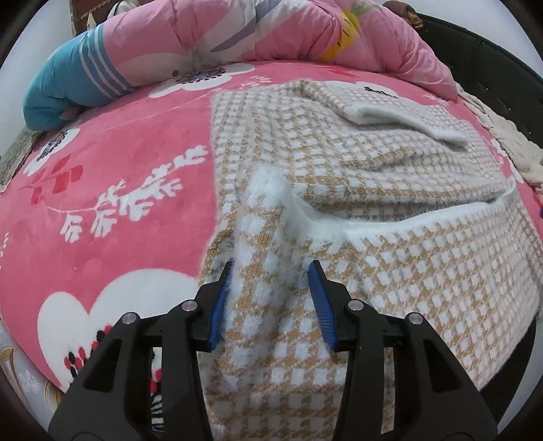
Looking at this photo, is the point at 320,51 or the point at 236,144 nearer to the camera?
the point at 236,144

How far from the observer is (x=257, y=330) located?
0.080m

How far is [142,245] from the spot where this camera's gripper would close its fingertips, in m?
0.097

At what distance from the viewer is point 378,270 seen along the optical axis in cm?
10.7

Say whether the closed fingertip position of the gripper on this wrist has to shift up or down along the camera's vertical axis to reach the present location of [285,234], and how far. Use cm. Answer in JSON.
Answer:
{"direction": "up", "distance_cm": 2.6}

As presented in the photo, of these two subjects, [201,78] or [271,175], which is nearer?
[271,175]

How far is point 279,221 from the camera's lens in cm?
9.6

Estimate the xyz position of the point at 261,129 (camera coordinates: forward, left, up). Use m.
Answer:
(0.153, 0.009, 0.067)

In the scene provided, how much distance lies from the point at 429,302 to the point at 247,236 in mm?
117

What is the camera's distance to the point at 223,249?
4.35 inches

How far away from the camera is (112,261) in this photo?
0.122 metres

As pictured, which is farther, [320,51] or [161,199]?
[320,51]

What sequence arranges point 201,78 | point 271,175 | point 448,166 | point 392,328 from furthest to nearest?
point 201,78, point 448,166, point 271,175, point 392,328

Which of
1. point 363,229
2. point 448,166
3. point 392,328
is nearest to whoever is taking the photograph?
point 392,328

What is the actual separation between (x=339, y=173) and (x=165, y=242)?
0.428ft

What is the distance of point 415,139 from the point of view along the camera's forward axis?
0.526ft

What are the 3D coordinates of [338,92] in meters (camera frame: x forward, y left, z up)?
(0.197, -0.074, 0.139)

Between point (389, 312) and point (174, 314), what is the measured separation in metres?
0.107

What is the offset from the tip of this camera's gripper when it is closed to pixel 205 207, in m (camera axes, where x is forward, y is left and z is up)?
(0.024, 0.052, 0.041)

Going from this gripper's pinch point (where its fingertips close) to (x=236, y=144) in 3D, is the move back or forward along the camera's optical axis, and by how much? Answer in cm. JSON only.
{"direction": "forward", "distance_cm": 2.9}

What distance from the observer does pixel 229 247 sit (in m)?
0.112

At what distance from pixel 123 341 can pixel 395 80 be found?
2.348ft

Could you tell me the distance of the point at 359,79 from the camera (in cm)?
39.1

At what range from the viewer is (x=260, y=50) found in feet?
1.340

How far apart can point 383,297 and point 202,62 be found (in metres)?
0.593

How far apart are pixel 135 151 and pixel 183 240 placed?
6.14 inches

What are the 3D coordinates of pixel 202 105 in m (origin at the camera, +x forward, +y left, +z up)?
(0.269, 0.106, 0.166)
